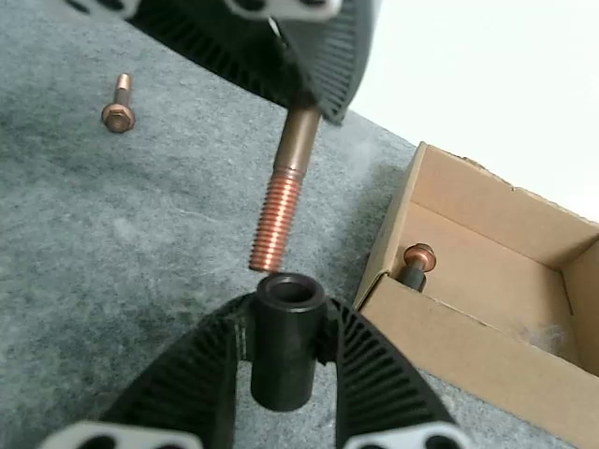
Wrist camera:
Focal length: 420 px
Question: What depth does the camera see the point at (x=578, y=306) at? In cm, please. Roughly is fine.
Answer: ~29 centimeters

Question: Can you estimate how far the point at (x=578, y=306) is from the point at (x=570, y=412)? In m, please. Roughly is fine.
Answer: ~0.11 meters

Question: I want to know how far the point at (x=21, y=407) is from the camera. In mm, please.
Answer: ~155 millimeters

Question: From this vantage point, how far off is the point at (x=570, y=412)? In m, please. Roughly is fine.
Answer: ~0.21 meters

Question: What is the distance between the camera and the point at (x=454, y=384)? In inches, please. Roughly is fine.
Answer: ~9 inches

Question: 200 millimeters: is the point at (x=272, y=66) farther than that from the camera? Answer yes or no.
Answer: no

